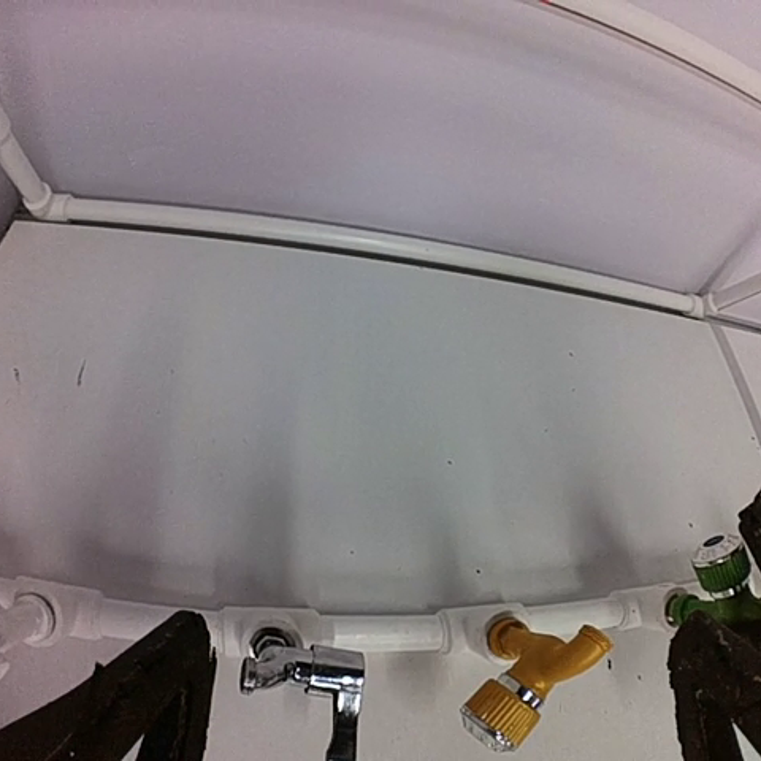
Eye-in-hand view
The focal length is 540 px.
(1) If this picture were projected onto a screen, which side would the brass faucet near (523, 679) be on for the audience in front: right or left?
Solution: right
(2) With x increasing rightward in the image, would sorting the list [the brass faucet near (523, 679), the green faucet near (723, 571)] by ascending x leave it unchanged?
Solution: yes
